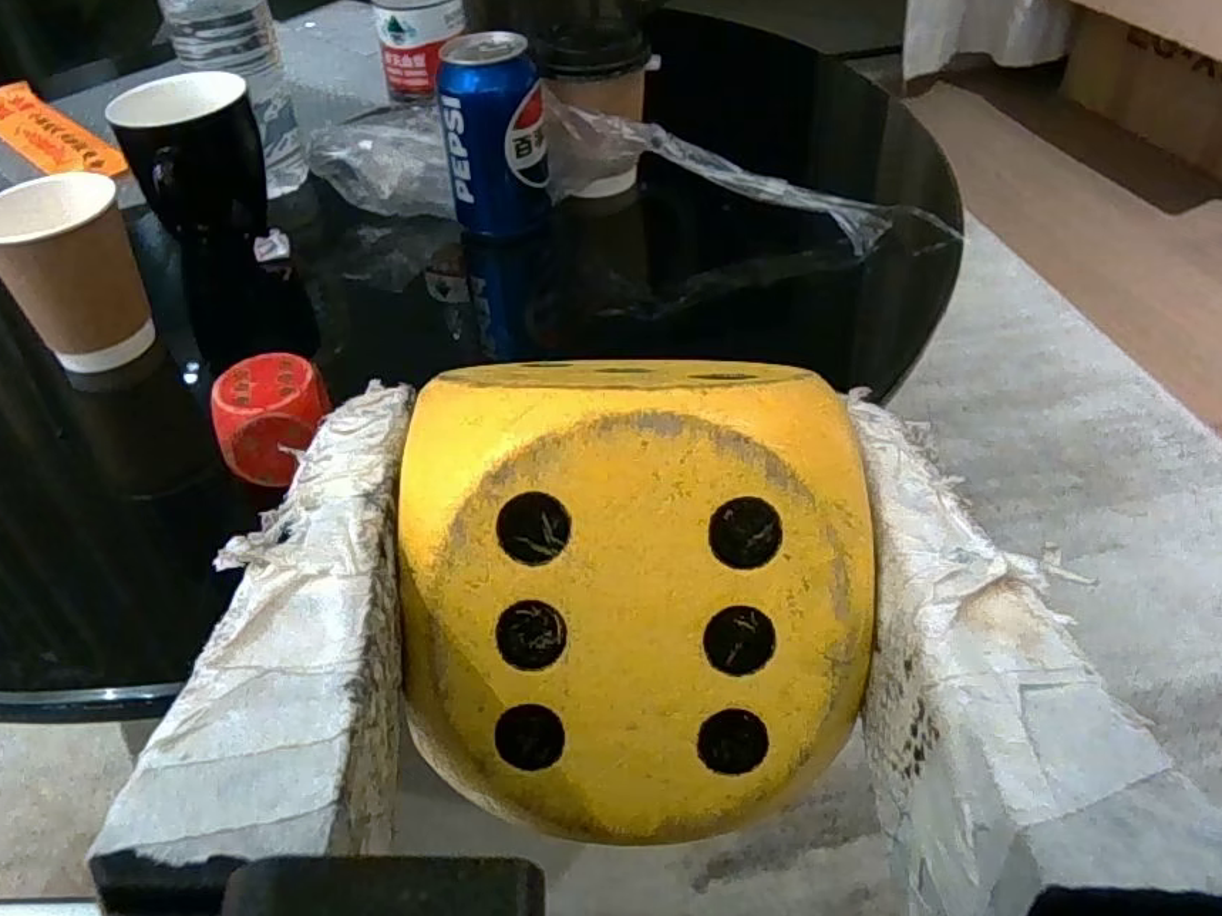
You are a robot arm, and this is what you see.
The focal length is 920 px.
length estimate for the paper cup located at (63, 273): 4.5 inches.
the paper cup located at (63, 273) span across: 2.7 inches.
the pale rug located at (1123, 529) or the black mug located at (191, 152) in front: The black mug.
